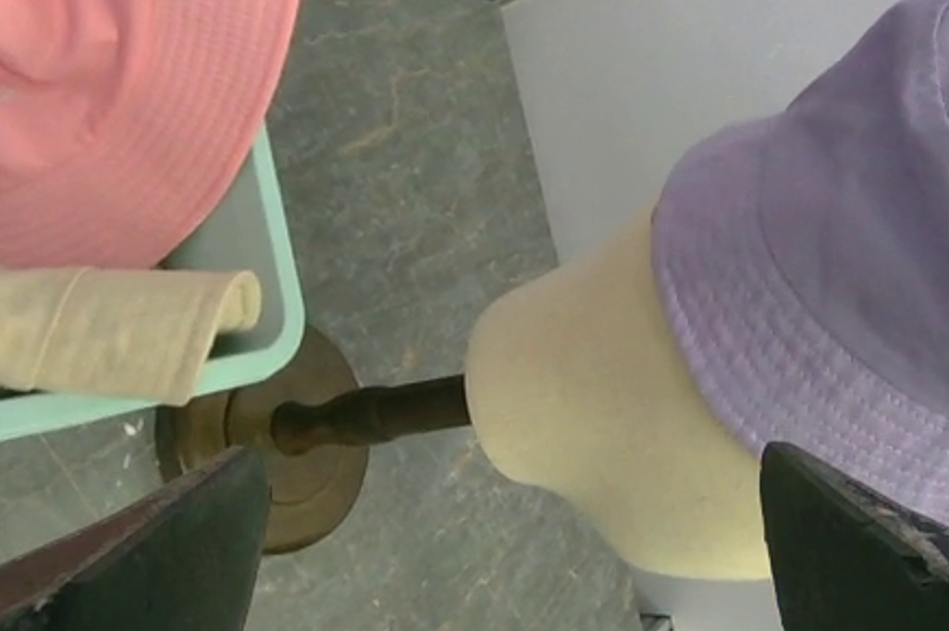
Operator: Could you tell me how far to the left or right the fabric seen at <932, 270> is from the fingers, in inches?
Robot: right 4.9 inches
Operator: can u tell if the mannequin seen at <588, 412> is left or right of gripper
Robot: right
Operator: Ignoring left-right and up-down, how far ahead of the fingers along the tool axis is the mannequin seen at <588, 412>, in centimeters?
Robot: 12.7 centimeters
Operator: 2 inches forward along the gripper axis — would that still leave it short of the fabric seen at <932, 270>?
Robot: yes
